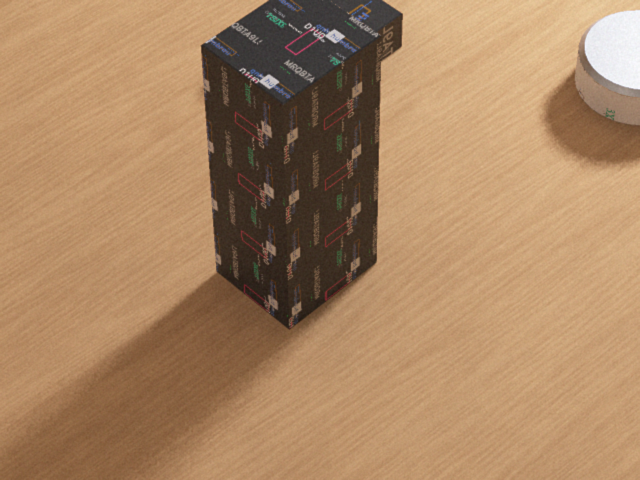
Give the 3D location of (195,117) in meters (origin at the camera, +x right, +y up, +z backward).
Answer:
(-0.085, 0.084, -1.409)

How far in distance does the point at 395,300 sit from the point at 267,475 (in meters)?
0.154

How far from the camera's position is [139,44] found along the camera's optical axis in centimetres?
145.6

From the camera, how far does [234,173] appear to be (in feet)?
4.013

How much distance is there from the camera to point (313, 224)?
1234 millimetres

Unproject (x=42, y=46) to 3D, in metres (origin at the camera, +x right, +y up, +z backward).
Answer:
(-0.196, 0.137, -1.456)

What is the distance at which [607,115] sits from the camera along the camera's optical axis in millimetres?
1397

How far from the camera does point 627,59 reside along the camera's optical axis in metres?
1.393

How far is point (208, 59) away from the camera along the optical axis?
116.9 cm

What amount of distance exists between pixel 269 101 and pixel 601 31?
0.353 metres

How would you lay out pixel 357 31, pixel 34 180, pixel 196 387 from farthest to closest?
pixel 34 180
pixel 196 387
pixel 357 31

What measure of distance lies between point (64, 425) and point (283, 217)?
0.606ft

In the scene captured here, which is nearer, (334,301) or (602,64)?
(334,301)

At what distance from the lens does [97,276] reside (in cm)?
131.6

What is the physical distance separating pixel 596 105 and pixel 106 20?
354mm

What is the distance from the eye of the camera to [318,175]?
3.957 ft

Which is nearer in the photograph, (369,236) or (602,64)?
(369,236)
